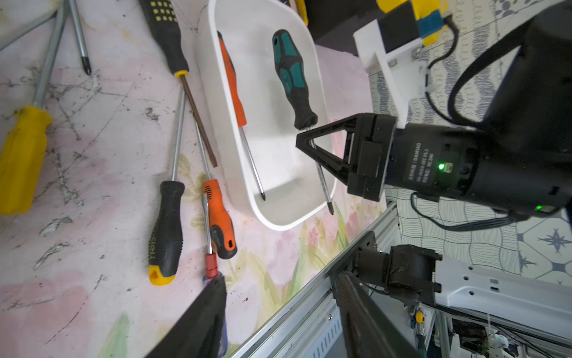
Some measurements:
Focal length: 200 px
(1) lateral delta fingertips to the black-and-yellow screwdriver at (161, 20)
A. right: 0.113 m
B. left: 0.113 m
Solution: B.
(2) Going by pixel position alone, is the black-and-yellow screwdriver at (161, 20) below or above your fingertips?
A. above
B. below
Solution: A.
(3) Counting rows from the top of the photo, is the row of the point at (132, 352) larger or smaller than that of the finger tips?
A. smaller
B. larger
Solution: B.
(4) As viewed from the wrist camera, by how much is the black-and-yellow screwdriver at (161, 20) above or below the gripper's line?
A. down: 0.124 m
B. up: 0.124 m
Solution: B.
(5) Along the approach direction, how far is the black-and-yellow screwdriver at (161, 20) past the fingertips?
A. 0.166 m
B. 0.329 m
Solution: A.
